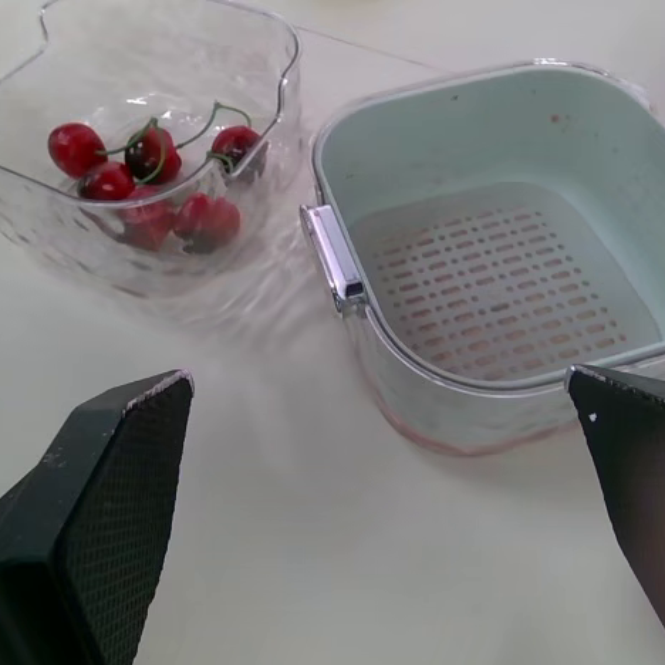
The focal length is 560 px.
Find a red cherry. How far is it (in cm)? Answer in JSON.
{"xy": [73, 145], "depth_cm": 28.6}
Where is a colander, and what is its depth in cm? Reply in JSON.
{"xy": [516, 228], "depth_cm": 29.0}
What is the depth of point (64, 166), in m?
0.29
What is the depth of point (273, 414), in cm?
24.2
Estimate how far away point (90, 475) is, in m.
0.06
